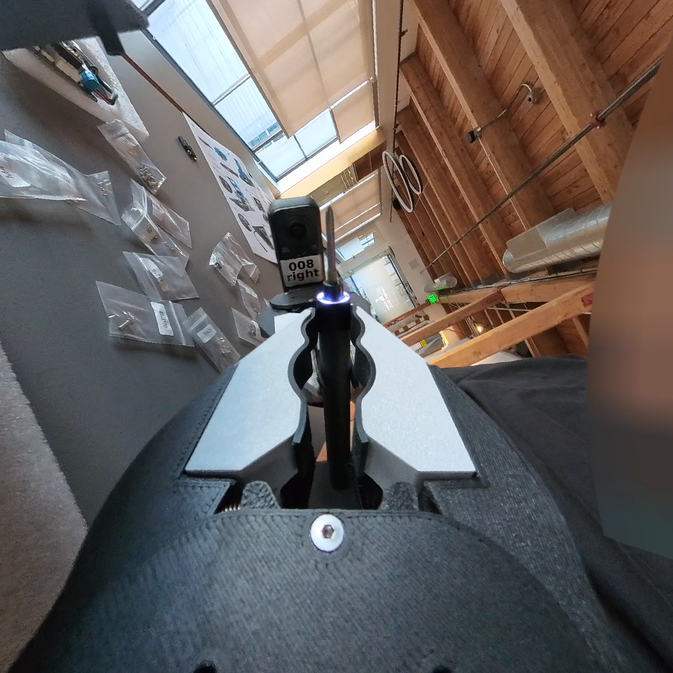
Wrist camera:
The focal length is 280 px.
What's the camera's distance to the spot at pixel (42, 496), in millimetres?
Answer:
111 mm or so.
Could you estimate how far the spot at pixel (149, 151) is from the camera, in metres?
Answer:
About 0.326 m.
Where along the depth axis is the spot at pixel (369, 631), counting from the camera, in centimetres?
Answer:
4.0 cm from the camera.
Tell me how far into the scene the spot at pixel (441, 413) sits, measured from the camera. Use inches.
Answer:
3.1 in.
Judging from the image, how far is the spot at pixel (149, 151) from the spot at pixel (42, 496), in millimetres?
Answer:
About 364 mm.
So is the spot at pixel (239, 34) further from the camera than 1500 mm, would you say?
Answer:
yes
